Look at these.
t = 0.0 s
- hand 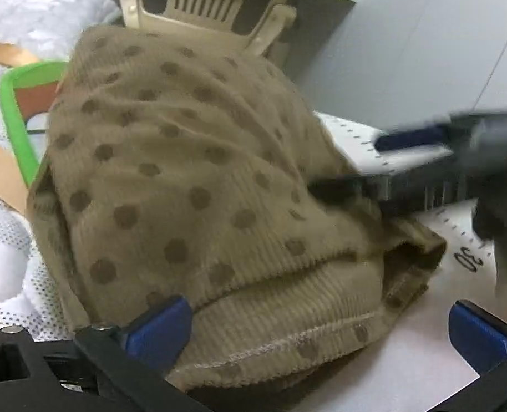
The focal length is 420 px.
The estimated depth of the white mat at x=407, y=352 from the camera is 19.3 cm.
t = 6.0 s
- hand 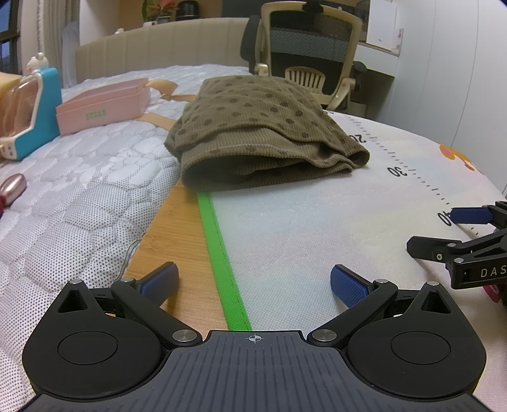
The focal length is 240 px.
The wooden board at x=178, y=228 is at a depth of 17.8 cm.
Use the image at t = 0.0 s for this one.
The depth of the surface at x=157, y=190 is 14.6 cm.
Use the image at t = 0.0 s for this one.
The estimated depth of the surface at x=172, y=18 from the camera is 96.7 cm.
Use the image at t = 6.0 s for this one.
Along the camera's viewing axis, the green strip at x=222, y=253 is 15.6 cm out.
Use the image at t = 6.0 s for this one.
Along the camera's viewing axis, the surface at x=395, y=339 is 5.2 cm out.
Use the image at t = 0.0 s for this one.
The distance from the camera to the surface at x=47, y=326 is 16.6 cm.
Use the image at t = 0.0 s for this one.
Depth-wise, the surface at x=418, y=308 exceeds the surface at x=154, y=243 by 8.3 cm.
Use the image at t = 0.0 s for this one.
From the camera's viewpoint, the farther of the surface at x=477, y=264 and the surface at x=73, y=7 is the surface at x=73, y=7.
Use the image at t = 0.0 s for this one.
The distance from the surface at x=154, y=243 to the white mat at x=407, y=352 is 13.7 cm.
